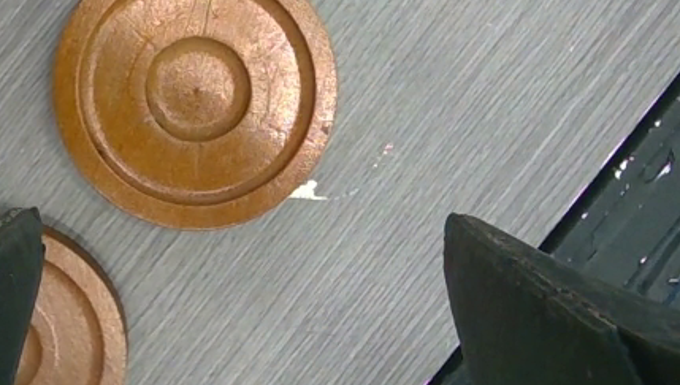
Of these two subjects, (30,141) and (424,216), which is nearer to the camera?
(30,141)

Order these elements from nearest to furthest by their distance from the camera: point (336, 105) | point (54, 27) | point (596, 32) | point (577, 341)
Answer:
point (577, 341) → point (54, 27) → point (336, 105) → point (596, 32)

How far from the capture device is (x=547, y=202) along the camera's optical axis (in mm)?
316

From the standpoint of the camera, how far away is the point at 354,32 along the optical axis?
0.917ft

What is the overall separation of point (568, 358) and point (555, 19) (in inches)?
9.17

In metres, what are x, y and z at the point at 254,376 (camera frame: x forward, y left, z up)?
(0.297, 0.037, -0.078)

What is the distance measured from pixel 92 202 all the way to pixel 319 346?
115 mm

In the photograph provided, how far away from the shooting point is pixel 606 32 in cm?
30.8

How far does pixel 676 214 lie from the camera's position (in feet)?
1.09

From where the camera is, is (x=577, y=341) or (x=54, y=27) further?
(x=54, y=27)

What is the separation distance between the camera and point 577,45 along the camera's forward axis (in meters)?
0.31

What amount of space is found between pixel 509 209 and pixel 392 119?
0.07 meters

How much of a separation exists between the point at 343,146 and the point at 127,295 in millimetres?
108

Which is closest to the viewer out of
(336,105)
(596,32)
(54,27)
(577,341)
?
(577,341)

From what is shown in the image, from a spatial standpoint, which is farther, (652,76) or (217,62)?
(652,76)

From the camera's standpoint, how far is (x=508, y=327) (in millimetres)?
118

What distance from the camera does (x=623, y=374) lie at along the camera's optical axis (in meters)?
0.08

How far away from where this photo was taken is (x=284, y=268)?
0.29 m

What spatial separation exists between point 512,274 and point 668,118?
243 mm

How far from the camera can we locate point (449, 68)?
0.961ft

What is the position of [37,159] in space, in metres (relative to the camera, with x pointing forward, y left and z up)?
(0.256, 0.119, 0.013)

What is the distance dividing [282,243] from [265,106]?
2.32 inches

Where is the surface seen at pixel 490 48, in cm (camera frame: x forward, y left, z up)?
(29.6, -6.3, 6.1)
